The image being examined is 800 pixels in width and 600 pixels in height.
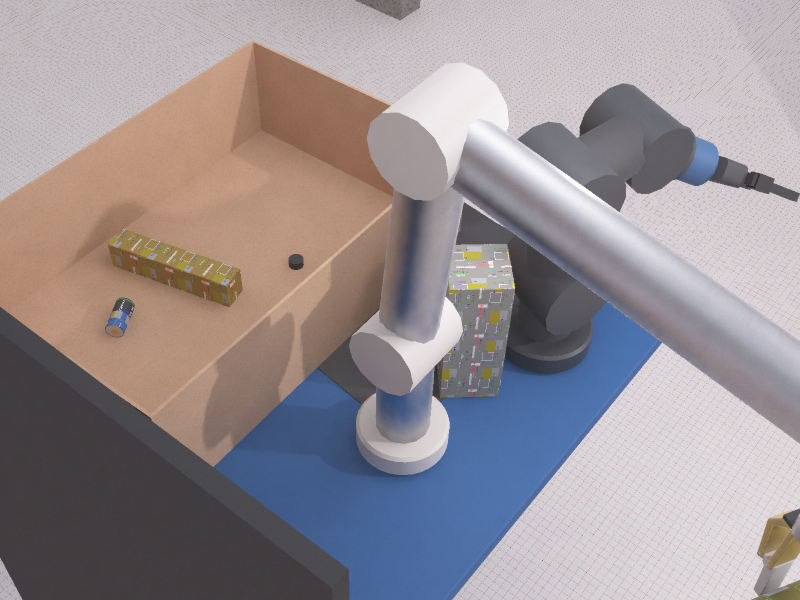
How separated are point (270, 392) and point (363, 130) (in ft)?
1.522

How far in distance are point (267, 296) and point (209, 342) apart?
0.365 feet

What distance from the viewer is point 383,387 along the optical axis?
3.659 feet

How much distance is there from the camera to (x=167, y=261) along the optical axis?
1390 mm

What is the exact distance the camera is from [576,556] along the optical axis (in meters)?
1.999

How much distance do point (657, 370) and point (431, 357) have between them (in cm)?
137.0

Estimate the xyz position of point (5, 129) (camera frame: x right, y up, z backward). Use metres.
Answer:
(-1.131, 0.489, -2.888)

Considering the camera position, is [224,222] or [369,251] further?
[224,222]

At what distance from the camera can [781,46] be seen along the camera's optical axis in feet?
10.782

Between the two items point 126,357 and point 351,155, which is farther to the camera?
point 351,155

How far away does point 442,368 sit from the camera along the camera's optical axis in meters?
1.255

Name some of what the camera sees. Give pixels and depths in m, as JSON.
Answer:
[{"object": "battery", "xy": [119, 317], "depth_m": 1.342}]

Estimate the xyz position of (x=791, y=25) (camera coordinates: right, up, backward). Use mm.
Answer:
(1312, 920, -3376)

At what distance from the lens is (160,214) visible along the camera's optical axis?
4.989 feet

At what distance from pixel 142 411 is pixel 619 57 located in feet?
8.297

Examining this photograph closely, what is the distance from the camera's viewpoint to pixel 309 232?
1.502 metres

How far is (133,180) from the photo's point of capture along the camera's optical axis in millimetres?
1466

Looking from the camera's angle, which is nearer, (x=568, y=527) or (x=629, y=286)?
(x=629, y=286)
